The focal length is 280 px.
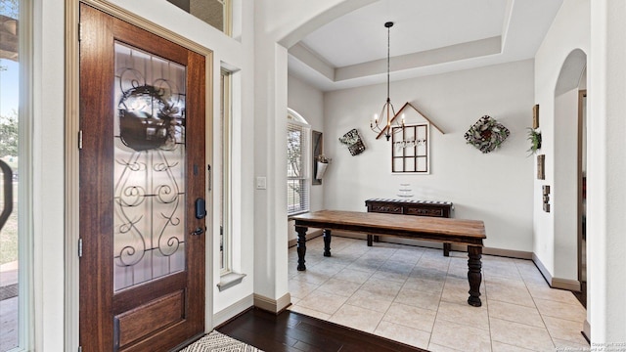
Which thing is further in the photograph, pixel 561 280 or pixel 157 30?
pixel 561 280

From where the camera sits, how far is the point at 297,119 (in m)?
5.35

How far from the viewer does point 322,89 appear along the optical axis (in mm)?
5887

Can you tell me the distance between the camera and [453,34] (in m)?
4.11

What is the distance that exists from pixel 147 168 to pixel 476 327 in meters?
2.93

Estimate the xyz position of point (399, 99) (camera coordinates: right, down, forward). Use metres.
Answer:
(1.61, -1.43, 5.27)

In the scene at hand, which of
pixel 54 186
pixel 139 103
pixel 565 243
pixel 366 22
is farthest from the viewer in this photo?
pixel 366 22

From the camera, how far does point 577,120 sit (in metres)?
3.09

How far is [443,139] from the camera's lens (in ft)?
16.2

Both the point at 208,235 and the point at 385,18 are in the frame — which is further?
the point at 385,18

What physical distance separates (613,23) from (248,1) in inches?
104

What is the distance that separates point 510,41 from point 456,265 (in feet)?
10.2

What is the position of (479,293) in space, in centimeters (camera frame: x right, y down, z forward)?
(170, 120, 289)

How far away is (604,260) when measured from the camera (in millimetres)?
1368

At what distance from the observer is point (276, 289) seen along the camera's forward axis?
8.86 ft

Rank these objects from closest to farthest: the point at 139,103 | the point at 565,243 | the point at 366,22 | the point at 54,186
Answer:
the point at 54,186
the point at 139,103
the point at 565,243
the point at 366,22

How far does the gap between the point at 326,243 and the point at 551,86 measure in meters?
3.56

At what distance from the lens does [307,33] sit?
2676 mm

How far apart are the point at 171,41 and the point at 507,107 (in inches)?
185

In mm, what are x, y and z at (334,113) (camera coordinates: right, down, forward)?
(443, -1308, 5977)

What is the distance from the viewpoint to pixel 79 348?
1.61m

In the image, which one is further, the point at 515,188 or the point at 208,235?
the point at 515,188

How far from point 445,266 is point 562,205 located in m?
1.57
